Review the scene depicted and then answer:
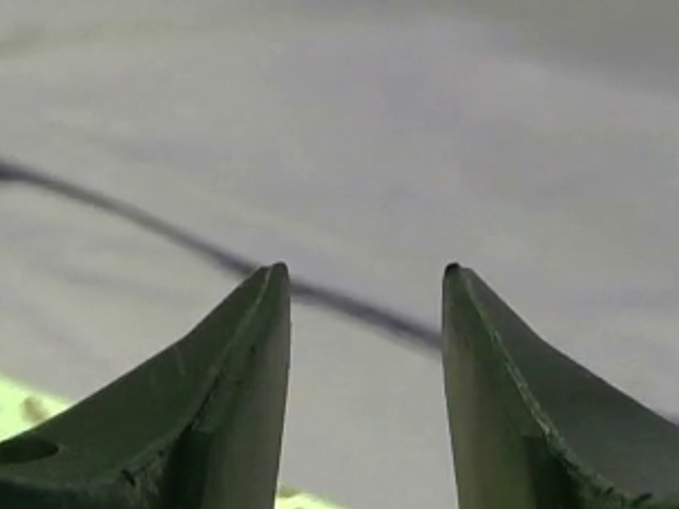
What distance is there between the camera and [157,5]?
20.1 cm

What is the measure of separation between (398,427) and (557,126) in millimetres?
130

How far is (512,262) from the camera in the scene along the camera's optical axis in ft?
0.74

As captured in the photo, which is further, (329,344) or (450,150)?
(329,344)

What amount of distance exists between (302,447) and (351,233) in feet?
0.35

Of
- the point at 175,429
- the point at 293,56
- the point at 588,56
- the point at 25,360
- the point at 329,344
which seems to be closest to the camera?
the point at 175,429

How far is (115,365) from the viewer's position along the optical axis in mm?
310

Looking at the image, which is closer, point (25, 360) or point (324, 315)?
point (324, 315)

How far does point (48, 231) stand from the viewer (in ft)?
0.88

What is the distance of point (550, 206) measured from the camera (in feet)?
0.69

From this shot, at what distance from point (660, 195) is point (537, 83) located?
1.59 inches

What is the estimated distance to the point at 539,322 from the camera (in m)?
0.24

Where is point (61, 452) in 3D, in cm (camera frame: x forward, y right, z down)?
(7.4, -2.3, 1.6)

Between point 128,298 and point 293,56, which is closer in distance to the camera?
point 293,56

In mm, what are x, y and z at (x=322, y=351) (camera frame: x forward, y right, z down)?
(272, -5, 29)

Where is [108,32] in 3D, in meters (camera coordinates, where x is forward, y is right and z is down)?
(0.211, -0.056, -0.054)

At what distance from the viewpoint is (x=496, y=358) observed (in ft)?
0.33

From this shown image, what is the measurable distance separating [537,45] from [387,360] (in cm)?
11.7

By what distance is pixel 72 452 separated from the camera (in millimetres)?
73

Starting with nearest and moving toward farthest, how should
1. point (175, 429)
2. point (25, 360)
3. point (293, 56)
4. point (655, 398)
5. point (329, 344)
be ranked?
point (175, 429) → point (293, 56) → point (655, 398) → point (329, 344) → point (25, 360)

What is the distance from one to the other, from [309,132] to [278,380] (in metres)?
0.10

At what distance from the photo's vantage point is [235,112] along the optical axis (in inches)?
8.53
